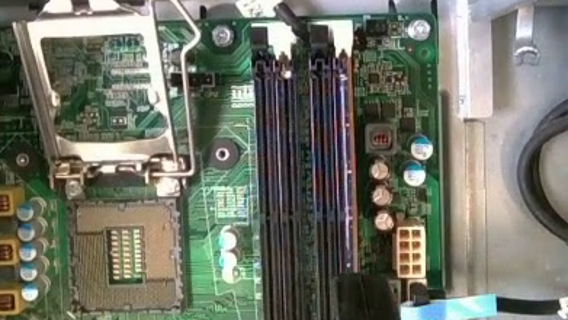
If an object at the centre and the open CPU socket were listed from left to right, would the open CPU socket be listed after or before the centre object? before
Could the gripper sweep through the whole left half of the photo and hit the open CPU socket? yes
